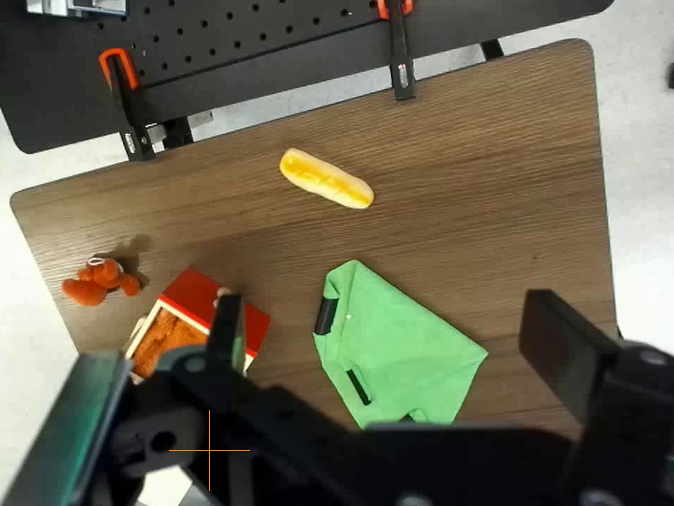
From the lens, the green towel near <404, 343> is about fifty-seven centimetres away.
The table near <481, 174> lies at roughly fifty-one centimetres from the camera.
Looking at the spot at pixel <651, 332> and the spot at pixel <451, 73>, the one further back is the spot at pixel <651, 332>.
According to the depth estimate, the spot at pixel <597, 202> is fifty-one centimetres from the camera.
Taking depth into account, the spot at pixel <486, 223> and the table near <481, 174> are five centimetres apart.
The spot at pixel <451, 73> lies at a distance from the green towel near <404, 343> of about twenty-eight centimetres.
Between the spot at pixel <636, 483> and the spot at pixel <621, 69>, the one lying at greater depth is the spot at pixel <621, 69>.
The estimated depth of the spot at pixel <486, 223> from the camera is fifty-three centimetres.
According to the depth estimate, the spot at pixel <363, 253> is fifty-six centimetres from the camera.
